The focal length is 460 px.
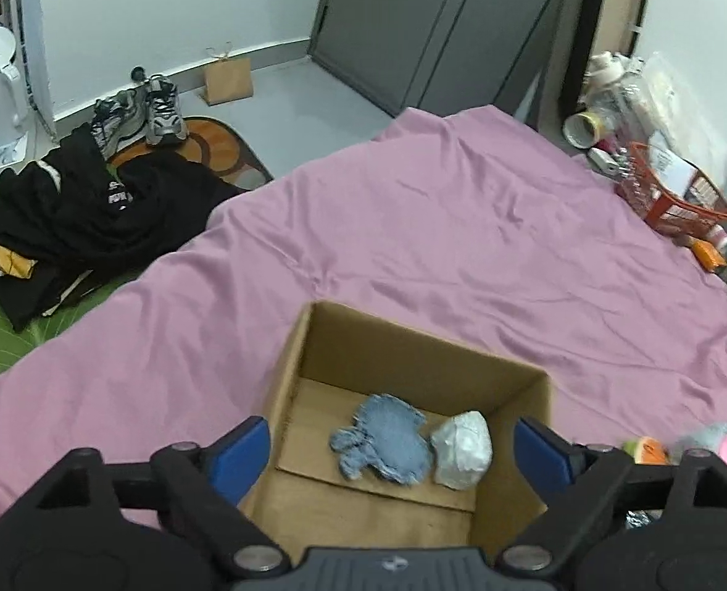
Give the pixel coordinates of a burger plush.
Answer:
(642, 449)

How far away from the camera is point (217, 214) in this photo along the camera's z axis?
1.287 ft

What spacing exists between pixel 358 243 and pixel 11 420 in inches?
12.38

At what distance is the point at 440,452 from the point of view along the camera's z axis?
0.919ft

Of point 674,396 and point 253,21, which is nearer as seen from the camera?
point 674,396

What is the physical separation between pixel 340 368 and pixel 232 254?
0.126 metres

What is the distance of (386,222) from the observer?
418 mm

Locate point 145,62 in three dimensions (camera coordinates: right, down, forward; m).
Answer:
(-0.596, -0.630, 1.026)

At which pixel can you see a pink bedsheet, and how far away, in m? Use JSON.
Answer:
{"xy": [460, 248], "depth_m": 0.420}

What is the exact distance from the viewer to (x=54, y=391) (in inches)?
10.25

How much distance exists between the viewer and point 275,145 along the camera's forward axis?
1143 millimetres

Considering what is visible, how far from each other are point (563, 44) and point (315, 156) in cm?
71.0

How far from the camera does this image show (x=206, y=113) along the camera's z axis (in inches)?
45.38

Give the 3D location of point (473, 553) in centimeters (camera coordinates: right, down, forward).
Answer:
(1.6, 3.8, 5.8)

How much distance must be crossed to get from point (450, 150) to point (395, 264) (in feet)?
0.543

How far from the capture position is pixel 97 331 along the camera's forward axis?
11.63 inches

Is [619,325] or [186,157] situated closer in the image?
[619,325]

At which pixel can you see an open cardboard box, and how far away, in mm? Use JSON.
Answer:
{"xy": [337, 347], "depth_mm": 281}

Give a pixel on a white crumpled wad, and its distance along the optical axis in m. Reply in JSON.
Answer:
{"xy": [463, 449], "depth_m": 0.276}

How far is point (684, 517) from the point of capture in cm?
5.6

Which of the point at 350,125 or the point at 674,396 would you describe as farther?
the point at 350,125
